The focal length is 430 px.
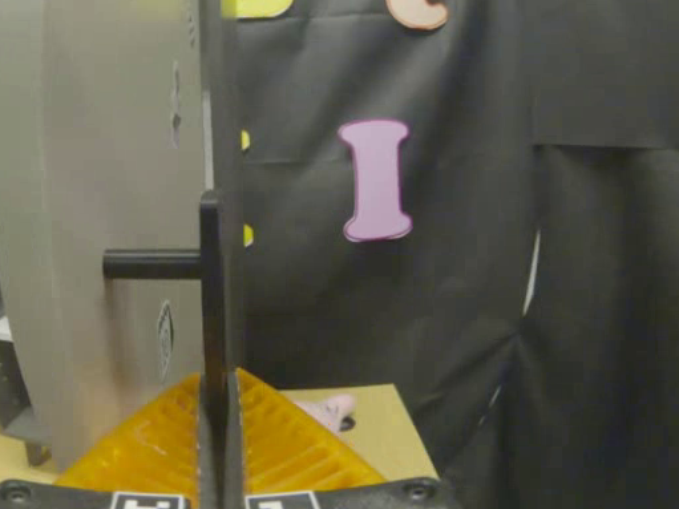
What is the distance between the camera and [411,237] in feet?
3.294

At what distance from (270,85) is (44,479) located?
102.2 cm

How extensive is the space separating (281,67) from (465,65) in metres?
0.451

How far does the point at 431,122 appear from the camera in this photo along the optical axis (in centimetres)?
93.4

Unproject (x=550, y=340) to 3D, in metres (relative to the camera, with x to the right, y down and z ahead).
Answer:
(0.573, 0.265, 0.999)

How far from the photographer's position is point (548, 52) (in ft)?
2.762

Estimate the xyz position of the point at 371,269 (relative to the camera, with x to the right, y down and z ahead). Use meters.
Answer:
(0.076, 0.040, 1.008)

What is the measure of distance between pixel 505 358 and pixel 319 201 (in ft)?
2.470

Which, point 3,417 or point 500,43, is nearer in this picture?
point 3,417

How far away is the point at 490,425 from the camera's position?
3.873 ft

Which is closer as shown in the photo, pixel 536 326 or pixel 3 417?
pixel 3 417

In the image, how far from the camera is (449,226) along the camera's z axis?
1.011 m

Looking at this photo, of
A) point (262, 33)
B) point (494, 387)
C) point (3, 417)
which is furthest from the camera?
point (494, 387)

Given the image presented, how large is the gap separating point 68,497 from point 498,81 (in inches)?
44.03

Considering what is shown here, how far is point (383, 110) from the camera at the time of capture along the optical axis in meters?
0.913

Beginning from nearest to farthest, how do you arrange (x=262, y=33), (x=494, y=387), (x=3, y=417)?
(x=3, y=417) < (x=262, y=33) < (x=494, y=387)

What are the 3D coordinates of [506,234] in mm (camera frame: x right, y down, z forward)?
(434, -45, 1033)

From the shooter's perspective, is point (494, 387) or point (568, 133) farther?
point (494, 387)

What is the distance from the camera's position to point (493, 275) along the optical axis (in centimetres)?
106.2

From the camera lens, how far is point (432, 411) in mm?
1180

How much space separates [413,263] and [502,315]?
0.331 metres

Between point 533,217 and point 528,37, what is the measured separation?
517 mm

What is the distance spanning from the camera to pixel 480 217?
1.013 m
